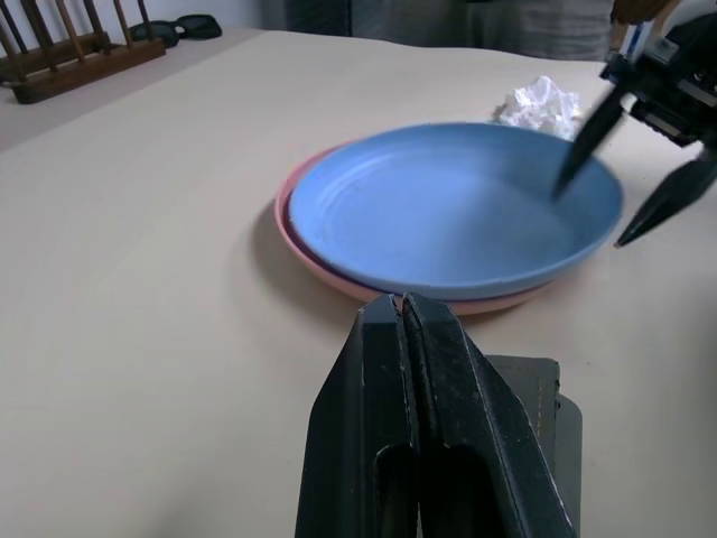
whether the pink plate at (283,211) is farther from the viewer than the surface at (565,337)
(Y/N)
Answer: Y.
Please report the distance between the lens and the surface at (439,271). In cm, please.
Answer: The surface at (439,271) lies at roughly 25.5 cm from the camera.
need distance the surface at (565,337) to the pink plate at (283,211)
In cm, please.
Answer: The segment joining the surface at (565,337) and the pink plate at (283,211) has a length of 18.0 cm.
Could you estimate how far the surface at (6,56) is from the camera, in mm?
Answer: In camera coordinates, the surface at (6,56) has a depth of 581 mm.
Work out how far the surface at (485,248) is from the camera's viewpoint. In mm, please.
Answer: The surface at (485,248) has a depth from the camera of 270 mm.
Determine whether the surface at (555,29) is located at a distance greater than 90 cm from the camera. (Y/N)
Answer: N.
